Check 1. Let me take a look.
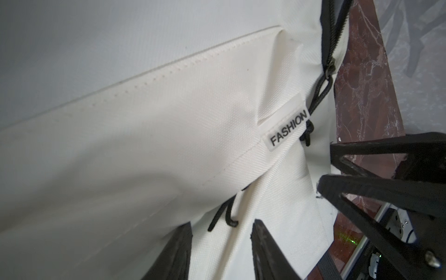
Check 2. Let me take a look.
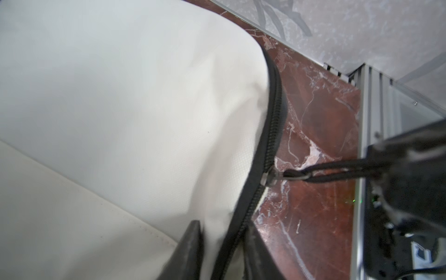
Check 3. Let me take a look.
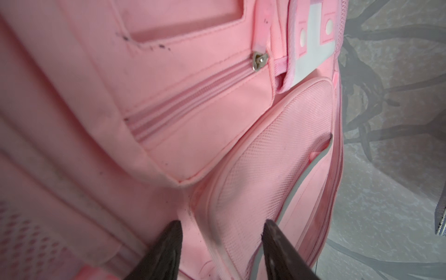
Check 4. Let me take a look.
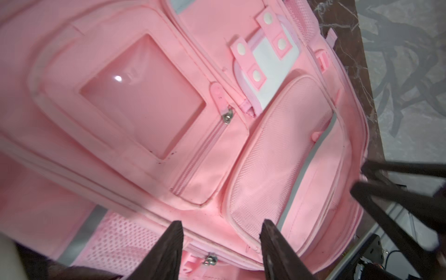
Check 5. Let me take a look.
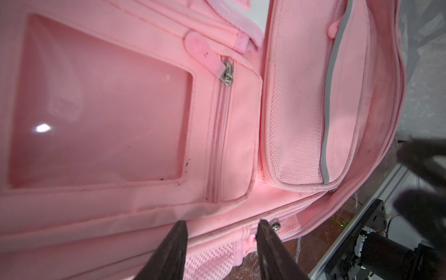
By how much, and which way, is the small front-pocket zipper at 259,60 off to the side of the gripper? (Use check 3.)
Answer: 2.4 centimetres right
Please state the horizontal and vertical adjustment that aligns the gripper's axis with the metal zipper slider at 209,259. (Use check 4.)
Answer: 1.2 centimetres left, 8.1 centimetres down
